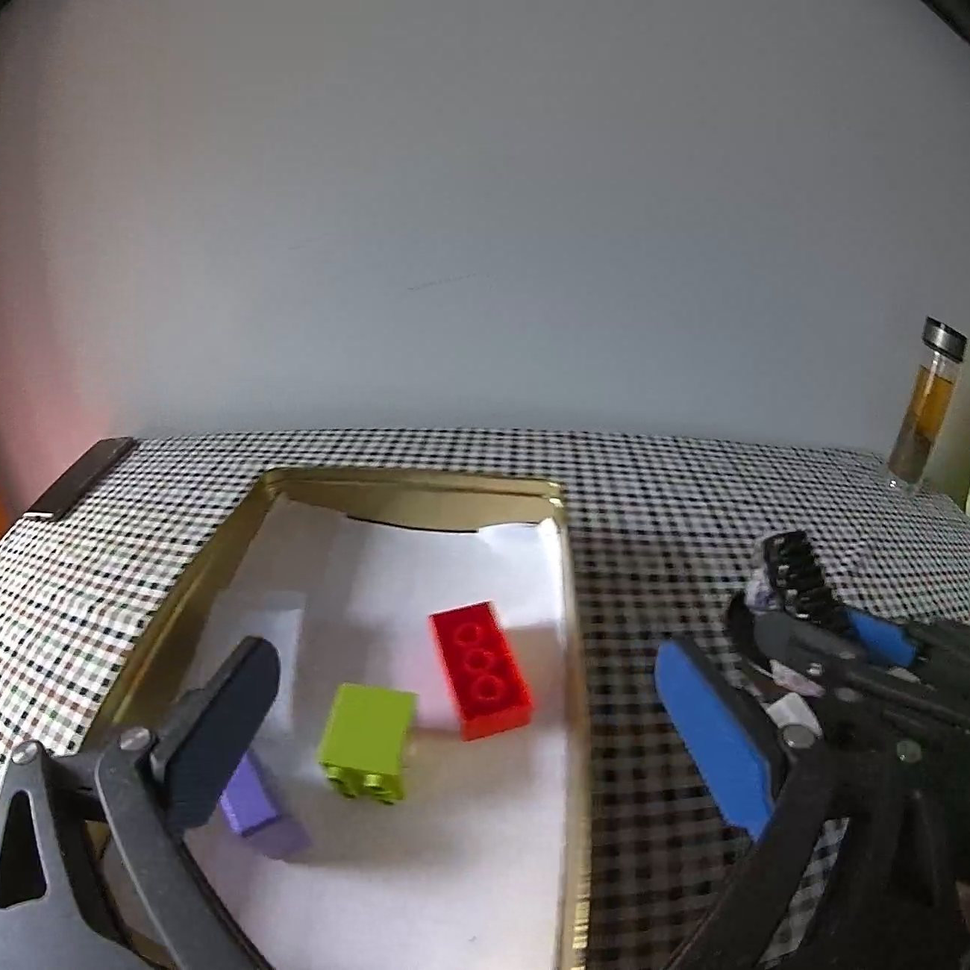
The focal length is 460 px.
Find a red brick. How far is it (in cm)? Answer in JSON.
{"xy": [480, 668], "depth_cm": 19.2}
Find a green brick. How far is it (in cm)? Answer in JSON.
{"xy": [368, 739], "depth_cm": 14.9}
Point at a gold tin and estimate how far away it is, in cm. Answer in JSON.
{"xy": [573, 598], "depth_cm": 18.9}
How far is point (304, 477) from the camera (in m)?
0.284
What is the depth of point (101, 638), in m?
0.213
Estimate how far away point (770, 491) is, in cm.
35.0
